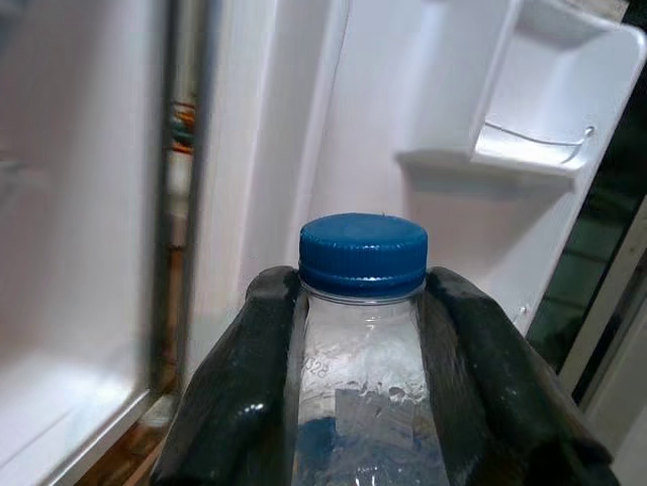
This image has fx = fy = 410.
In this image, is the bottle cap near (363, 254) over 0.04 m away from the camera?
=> yes
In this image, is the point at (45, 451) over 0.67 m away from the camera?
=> no
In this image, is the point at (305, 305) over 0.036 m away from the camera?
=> yes
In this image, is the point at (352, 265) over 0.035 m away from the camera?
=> yes
